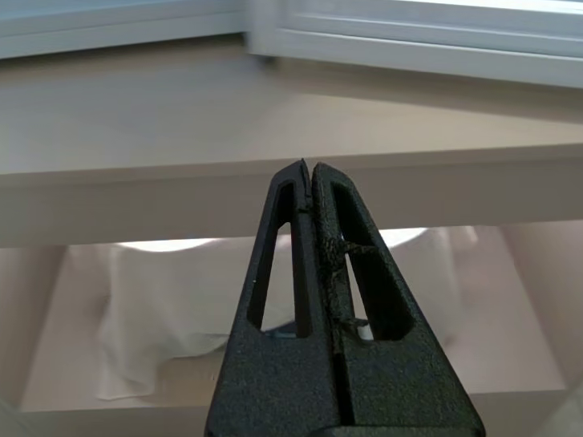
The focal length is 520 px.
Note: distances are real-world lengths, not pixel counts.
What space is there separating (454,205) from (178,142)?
0.764 ft

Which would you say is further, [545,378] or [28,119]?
[545,378]

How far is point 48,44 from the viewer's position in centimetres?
46.1

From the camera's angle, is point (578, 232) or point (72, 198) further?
point (578, 232)

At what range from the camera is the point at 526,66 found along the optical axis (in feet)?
1.323

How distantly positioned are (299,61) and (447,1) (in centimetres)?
13.7

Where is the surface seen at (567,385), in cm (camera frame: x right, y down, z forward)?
(39.4, 23.9, 77.2)

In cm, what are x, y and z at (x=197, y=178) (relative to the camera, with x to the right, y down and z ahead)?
(-7.4, -3.1, 40.3)

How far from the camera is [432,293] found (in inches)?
28.22

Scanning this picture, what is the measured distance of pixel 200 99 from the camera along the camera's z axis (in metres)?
0.440

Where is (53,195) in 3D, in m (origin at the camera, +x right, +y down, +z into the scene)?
(-0.190, -0.018, 0.406)

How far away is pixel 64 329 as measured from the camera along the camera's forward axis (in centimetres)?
84.3

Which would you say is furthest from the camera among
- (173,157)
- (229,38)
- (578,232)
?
(578,232)

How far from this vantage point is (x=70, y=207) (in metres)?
0.417

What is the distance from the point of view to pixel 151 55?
1.585 ft

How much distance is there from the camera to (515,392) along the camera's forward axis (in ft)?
2.558

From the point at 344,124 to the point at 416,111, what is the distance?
2.39 inches

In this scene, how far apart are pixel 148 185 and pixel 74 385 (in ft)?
1.719

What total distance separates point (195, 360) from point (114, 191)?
0.459 metres

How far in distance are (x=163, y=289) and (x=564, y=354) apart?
0.581 m

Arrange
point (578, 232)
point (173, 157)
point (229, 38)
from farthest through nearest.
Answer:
point (578, 232), point (229, 38), point (173, 157)

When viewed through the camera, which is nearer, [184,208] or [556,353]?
[184,208]

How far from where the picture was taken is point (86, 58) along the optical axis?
0.482 m
